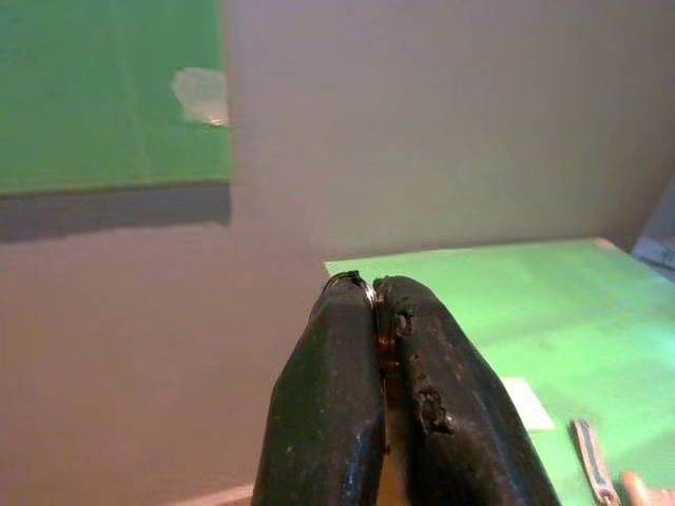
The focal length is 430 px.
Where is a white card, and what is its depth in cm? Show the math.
Pixel: (535, 419)
Edge pixels: (511, 377), (542, 429)
Size in pixels = sqrt((542 - 511)**2 + (429 - 377)**2) = 61 px
True size ~ 5.1 cm
Distance from the camera = focal length * true size / size in pixels = 430 * 5.1 / 61 = 36.0 cm
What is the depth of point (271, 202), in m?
0.462
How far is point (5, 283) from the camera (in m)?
0.427
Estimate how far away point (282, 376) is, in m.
0.067
